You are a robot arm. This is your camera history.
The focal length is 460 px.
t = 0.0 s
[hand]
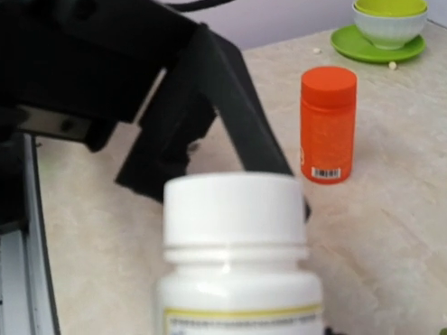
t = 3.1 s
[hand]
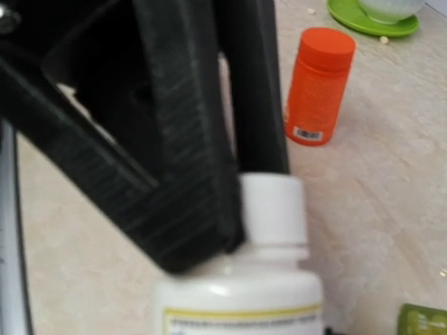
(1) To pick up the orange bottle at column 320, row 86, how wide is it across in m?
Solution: 0.049 m
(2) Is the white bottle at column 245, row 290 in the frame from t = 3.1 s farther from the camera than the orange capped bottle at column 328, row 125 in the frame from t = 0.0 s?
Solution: No
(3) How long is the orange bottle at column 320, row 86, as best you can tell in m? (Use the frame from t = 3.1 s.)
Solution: 0.115 m
